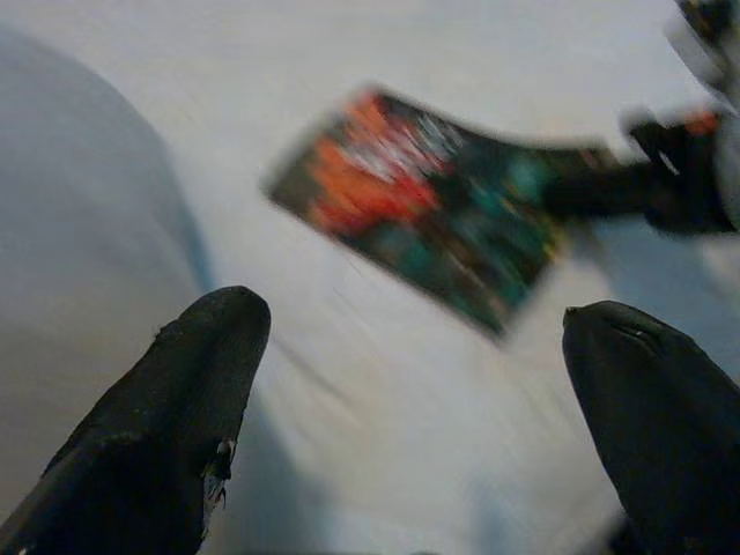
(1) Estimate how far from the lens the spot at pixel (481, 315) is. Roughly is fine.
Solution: about 286 mm
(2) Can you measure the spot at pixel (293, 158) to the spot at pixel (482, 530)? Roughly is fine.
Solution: about 292 mm
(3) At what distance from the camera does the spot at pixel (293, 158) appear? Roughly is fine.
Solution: about 383 mm
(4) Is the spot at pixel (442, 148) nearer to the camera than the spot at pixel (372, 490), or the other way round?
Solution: the spot at pixel (372, 490)
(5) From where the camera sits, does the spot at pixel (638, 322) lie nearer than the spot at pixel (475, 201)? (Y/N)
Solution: Y
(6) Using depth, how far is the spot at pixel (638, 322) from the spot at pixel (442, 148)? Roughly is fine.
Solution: about 301 mm
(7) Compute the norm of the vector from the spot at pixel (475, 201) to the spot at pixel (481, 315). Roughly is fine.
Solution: about 87 mm
